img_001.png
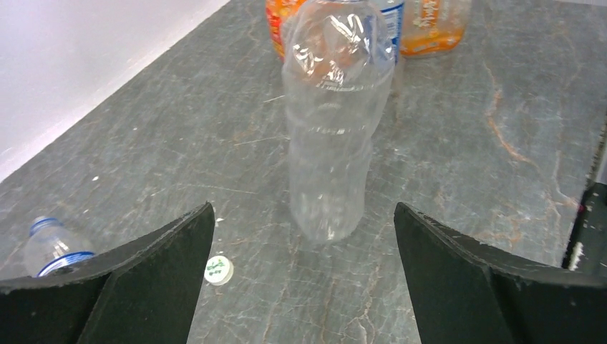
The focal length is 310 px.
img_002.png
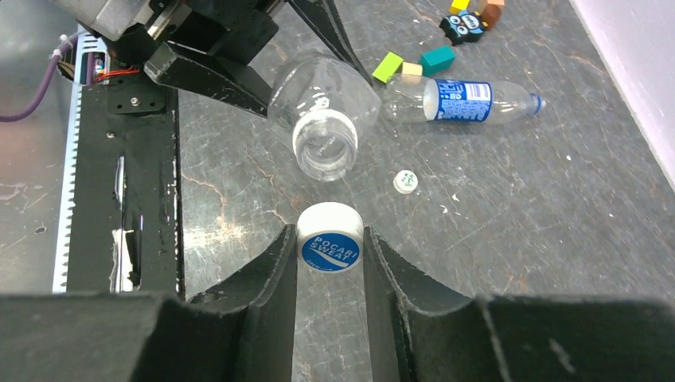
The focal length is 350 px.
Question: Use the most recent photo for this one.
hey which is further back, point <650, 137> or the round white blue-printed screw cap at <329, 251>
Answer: Point <650, 137> is more distant.

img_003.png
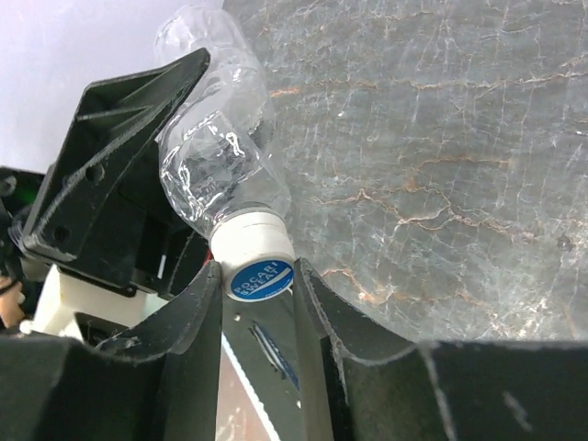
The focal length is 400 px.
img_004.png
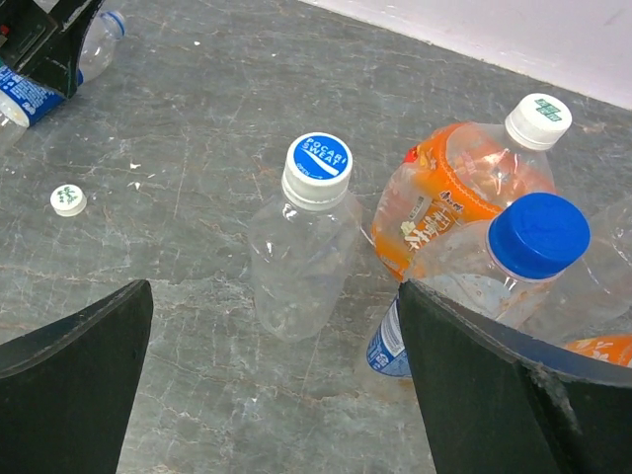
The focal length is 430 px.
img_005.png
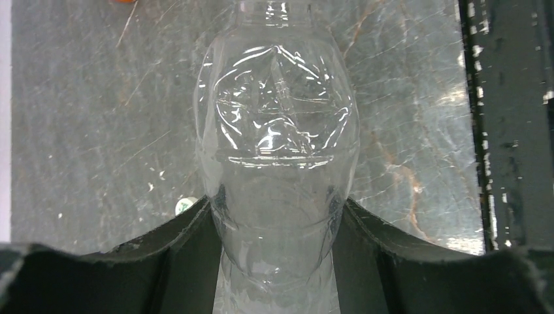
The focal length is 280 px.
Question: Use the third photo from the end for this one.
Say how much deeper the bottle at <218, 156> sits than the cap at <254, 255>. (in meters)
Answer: Depth difference is 0.03 meters.

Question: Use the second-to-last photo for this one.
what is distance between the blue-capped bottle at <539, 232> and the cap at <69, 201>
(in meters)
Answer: Approximately 0.38 meters.

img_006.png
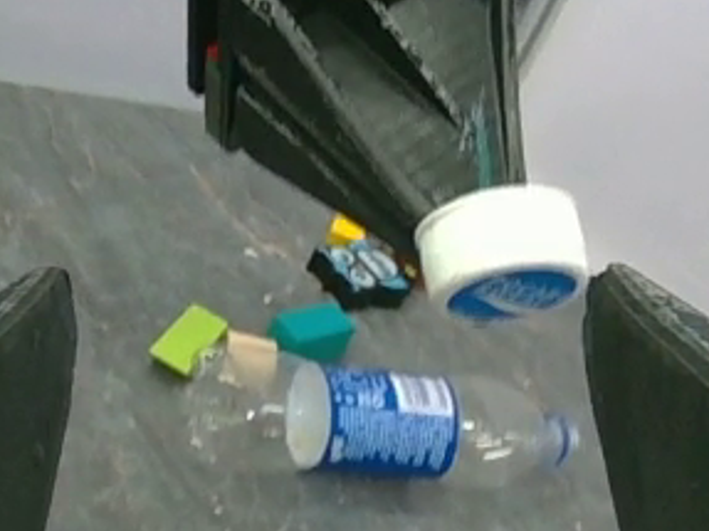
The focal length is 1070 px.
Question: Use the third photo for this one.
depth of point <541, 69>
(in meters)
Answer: About 0.23 meters.

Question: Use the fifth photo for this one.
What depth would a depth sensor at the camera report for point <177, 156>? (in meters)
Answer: 0.34 meters, roughly.

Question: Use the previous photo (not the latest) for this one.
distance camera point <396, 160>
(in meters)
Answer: The depth is 0.24 meters.

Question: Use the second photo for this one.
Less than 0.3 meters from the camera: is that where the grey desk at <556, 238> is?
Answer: no

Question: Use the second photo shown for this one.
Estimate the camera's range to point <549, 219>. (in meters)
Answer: Maybe 0.47 meters.

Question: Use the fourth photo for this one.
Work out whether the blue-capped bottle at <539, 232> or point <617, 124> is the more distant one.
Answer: Point <617, 124> is deeper.

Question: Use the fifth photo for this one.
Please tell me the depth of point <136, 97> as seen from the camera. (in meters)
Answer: I'd estimate 0.38 meters.

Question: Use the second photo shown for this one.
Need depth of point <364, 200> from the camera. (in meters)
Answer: Roughly 0.45 meters from the viewpoint.

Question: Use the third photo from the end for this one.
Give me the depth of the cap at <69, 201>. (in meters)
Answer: Somewhere near 0.38 meters.

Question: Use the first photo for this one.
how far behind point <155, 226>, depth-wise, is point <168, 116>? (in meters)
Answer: It's 0.11 meters farther away.

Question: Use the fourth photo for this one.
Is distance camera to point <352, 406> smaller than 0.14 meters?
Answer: no

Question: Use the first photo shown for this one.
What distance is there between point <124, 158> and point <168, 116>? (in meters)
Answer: Around 0.09 meters.

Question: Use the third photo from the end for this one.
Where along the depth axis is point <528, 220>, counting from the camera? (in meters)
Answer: Close to 0.16 meters.

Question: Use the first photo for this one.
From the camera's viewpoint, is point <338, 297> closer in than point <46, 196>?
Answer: yes

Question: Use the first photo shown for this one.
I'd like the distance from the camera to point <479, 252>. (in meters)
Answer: About 0.09 meters from the camera.

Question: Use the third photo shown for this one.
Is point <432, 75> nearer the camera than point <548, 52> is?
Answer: no

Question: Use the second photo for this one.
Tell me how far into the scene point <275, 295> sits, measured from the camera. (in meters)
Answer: Somewhere near 0.08 meters.

